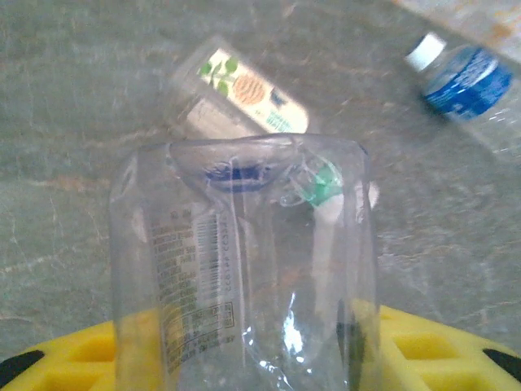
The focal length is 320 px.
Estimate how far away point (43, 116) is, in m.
0.216
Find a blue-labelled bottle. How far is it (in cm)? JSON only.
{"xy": [467, 83], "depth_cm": 29.6}
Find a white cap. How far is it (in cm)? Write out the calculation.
Pixel: (431, 46)
Opposite edges: (418, 44), (434, 59)
Apparent span = sqrt((434 - 418)**2 + (59 - 44)**2) = 22 px
Physical span ~ 2.1 cm
Depth = focal length * physical span / apparent span = 320 * 2.1 / 22 = 30.5 cm
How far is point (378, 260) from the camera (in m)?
0.271
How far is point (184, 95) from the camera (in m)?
0.200
